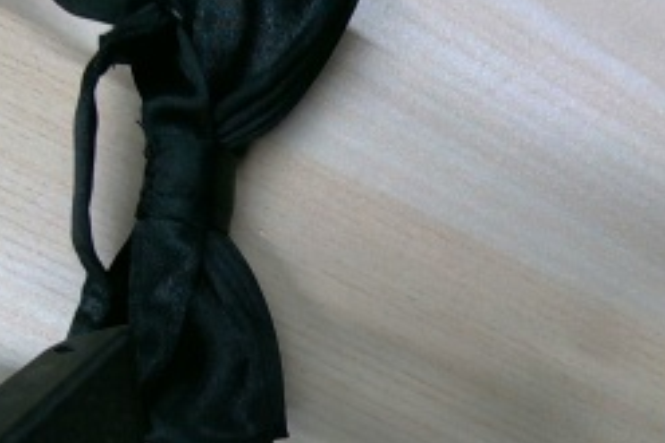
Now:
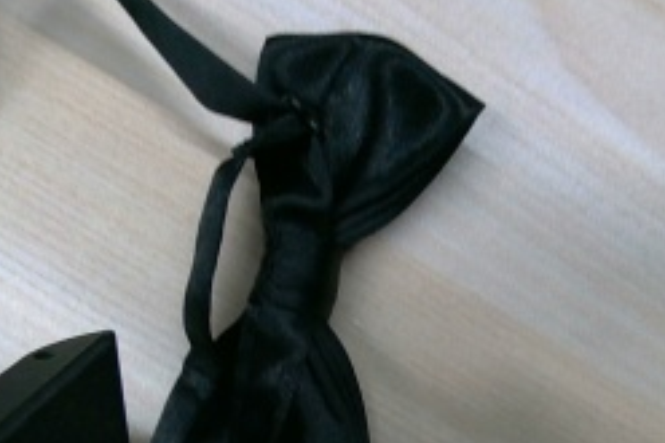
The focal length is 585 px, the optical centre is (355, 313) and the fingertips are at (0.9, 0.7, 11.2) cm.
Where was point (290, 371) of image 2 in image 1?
[182, 283]
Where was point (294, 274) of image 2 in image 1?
[177, 180]
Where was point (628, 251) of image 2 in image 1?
[543, 132]
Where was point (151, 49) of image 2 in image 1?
out of view
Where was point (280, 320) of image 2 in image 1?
[168, 231]
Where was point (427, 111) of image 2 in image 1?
out of view
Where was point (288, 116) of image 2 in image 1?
[147, 7]
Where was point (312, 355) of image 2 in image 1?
[207, 266]
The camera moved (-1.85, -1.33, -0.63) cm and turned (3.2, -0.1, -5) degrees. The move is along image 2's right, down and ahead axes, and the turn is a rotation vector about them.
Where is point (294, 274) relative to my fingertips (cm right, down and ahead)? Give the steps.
In image 1: (177, 180)
Lens distortion: small
Without the rotation = (177, 180) rotated by (-3.2, 0.1, 5) degrees = (191, 199)
Shift in x = 191 - 294 = -103 px
Pixels from centre = 191 - 355 = -164 px
Depth = (focal length * move right - pixels from centre * move ahead) / shift = (585 * (-1.85) - (-164) * (-0.63)) / (-103) = (-1082.25 - 103.32) / (-103) = -1185.57 / (-103) = 11.5 cm
Right of the camera = (x - centre x) * depth / focal length = (294 - 355) * 11.5 / 585 = -1.2 cm
Down from the camera = (y - centre y) * depth / focal length = (274 - 313) * 11.5 / 585 = -0.8 cm
Offset = (right, down, depth) - fingertips = (-1.2, -0.8, 11.5) - (0.9, 0.7, 11.2) = (-2.1, -1.5, 0.3) cm
Would closing now pinch that exact spot? maybe
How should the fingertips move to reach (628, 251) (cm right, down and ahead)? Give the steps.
In image 1: (543, 132)
Lens distortion: small
Without the rotation = (543, 132) rotated by (-3.2, 0.1, 5) degrees = (555, 184)
Shift in x = 555 - 628 = -73 px
Pixels from centre = 555 - 355 = 200 px
Depth = (focal length * move right - pixels from centre * move ahead) / shift = (585 * (-1.85) - 200 * (-0.63)) / (-73) = (-1082.25 - (-126)) / (-73) = -956.25 / (-73) = 13.1 cm
Right of the camera = (x - centre x) * depth / focal length = (628 - 355) * 13.1 / 585 = 6.1 cm
Down from the camera = (y - centre y) * depth / focal length = (251 - 313) * 13.1 / 585 = -1.4 cm
Offset = (right, down, depth) - fingertips = (6.1, -1.4, 13.1) - (0.9, 0.7, 11.2) = (5.2, -2.1, 1.9) cm
Would closing now pinch that exact spot? no
